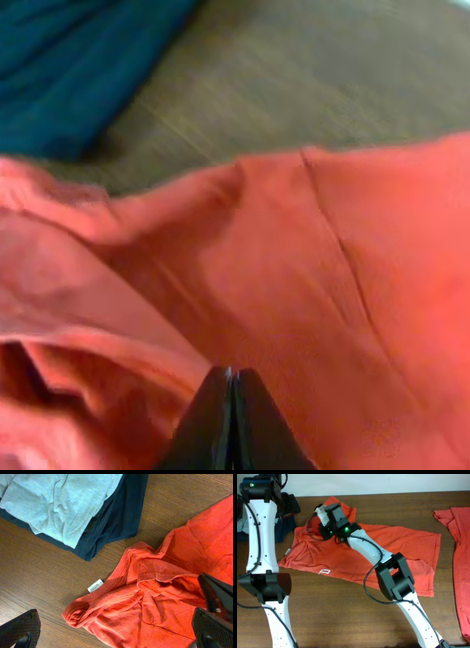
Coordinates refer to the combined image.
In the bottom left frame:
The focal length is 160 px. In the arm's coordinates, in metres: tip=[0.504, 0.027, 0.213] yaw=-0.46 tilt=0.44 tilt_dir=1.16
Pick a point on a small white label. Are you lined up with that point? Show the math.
Small white label: at (95, 586)
Going straight down, the gripper lands at: (119, 576)
Error right in the picture: about -0.048 m
Error up in the picture: about -0.020 m
Picture right, in the arm's axes = (cos(yaw), sin(yaw)) = (cos(-0.46), sin(-0.46)) = (0.896, -0.444)
Picture up, in the arm's axes = (-sin(yaw), cos(yaw)) = (0.444, 0.896)
Move = error right * picture right + error up * picture up = -0.048 * (0.896, -0.444) + (-0.020) * (0.444, 0.896) = (-0.052, 0.003) m
New position = tip + move = (0.504, 0.027) + (-0.052, 0.003) = (0.452, 0.030) m
Length of the move = sqrt((-0.052)^2 + 0.003^2) = 0.052 m
Lined up (within 0.02 m)? 0.052 >= 0.02, so no
